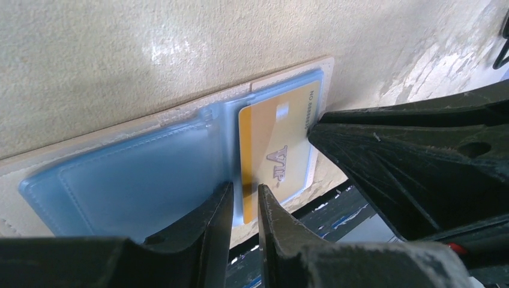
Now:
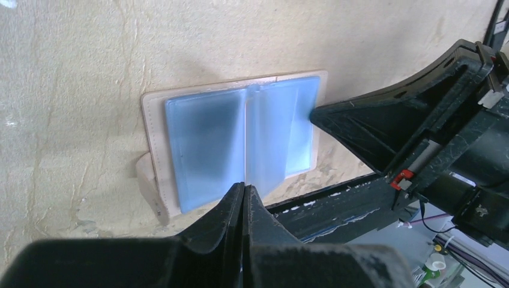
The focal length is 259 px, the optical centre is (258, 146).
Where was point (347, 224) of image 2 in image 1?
[336, 228]
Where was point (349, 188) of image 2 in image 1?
[338, 194]
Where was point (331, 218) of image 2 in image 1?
[317, 228]
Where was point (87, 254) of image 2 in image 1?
on the gripper
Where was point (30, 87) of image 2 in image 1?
out of view
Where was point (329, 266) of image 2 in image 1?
on the gripper
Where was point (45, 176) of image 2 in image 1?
out of view
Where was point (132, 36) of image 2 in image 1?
out of view
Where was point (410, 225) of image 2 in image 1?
hidden
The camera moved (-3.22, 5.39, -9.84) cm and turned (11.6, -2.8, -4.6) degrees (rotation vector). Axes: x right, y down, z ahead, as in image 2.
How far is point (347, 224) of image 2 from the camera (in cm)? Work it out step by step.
In image 1: (336, 228)
Lens distortion: small
Without the rotation = (336, 228) rotated by (-11.6, 2.8, 4.6) degrees = (348, 300)
Disparity in y = 300 − 224 = 76 px
Pixels from centre = 300 − 146 = 154 px
Depth = (focal length × move down − pixels from centre × move ahead) / disparity = (259 × 5.39 − 154 × (-9.84)) / 76 = (1396.01 − (-1515.36)) / 76 = 2911.37 / 76 = 38.3 cm
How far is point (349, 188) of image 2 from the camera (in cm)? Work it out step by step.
In image 1: (338, 194)
Lens distortion: small
Without the rotation = (338, 194) rotated by (-11.6, 2.8, 4.6) degrees = (351, 260)
Disparity in y = 260 − 188 = 72 px
Pixels from centre = 260 − 146 = 114 px
Depth = (focal length × move down − pixels from centre × move ahead) / disparity = (259 × 5.39 − 114 × (-9.84)) / 72 = (1396.01 − (-1121.76)) / 72 = 2517.77 / 72 = 35.0 cm
